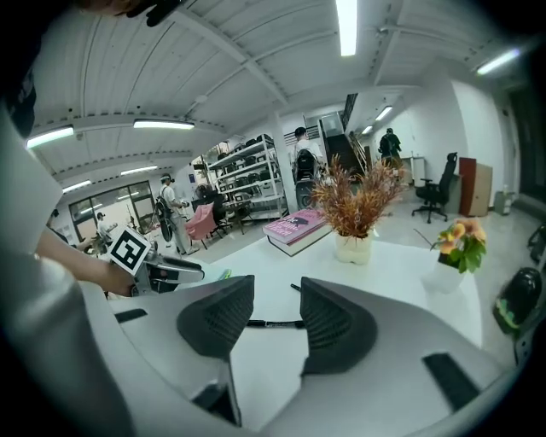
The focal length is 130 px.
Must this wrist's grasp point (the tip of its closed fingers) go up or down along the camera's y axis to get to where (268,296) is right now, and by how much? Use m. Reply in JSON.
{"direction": "down", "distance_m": 0.134}

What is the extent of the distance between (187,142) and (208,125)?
1155mm

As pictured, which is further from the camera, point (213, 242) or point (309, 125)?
point (309, 125)

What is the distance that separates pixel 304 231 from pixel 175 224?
2.740m

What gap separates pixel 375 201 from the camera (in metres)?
0.211

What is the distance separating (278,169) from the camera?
3.026m

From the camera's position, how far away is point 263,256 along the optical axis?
1.487 ft

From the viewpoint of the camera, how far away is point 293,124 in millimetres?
4719

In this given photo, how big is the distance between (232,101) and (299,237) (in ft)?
10.157

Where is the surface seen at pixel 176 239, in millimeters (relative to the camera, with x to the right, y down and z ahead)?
(-2064, 466, 2293)

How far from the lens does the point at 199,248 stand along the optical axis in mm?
2528

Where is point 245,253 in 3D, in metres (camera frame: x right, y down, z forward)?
(-0.121, 0.145, 0.504)

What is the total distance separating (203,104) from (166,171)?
3.709 metres

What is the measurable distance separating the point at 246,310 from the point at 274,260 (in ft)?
1.062

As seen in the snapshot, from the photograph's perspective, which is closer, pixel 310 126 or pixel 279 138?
pixel 279 138

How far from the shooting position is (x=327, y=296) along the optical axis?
0.073m

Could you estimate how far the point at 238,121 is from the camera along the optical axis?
114.86 inches

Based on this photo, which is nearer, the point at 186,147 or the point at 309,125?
the point at 186,147

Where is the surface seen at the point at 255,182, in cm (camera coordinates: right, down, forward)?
(-47.1, -83.3, 301.0)

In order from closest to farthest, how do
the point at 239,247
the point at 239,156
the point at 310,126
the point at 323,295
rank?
the point at 323,295
the point at 239,247
the point at 239,156
the point at 310,126

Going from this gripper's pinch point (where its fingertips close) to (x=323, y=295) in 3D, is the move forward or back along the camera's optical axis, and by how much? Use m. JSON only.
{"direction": "back", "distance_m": 0.030}

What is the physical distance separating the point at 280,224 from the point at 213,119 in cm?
347.4

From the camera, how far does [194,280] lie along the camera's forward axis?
247 mm

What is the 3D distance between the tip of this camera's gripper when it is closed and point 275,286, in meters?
0.232

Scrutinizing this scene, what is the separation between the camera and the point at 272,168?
281.7 cm

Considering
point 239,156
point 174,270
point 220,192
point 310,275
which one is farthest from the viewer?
point 220,192

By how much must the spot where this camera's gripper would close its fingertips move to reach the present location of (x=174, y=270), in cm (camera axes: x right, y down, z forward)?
(-19.5, 5.5, 10.3)
